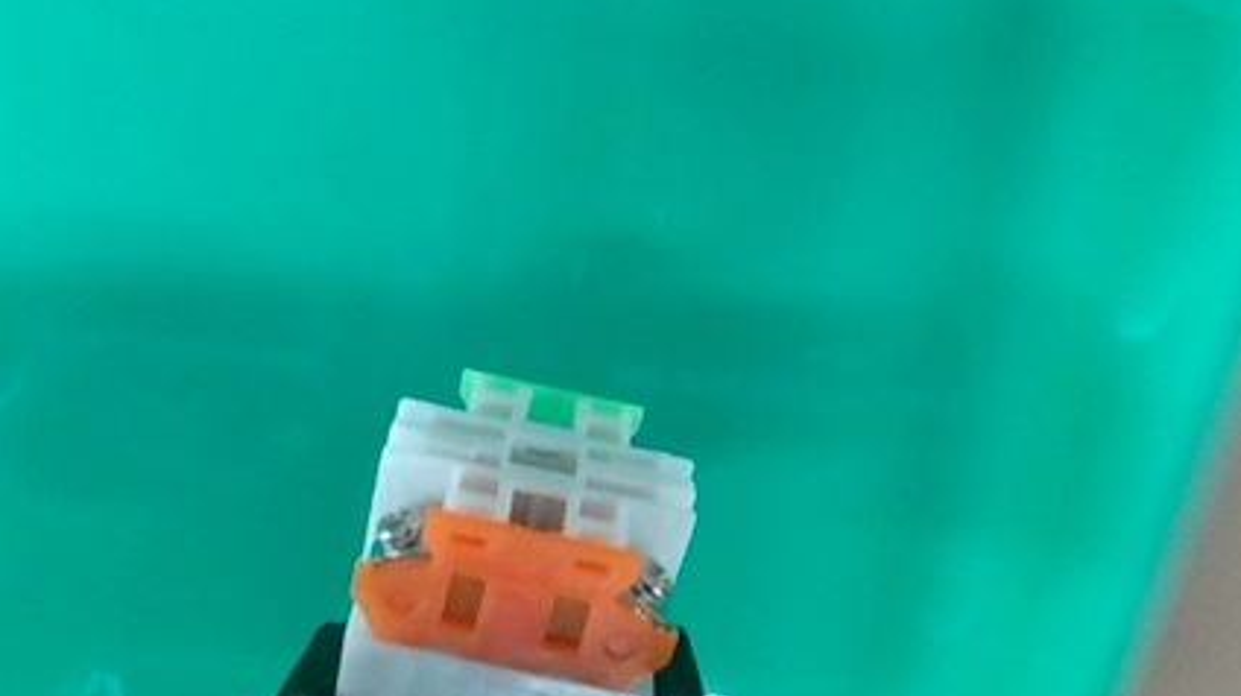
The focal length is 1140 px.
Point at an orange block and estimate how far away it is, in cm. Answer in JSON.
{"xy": [510, 598], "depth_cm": 12.3}
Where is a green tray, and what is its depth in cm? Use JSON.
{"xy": [121, 103], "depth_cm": 20.3}
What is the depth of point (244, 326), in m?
0.224
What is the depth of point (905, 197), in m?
0.207
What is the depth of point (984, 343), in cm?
22.0
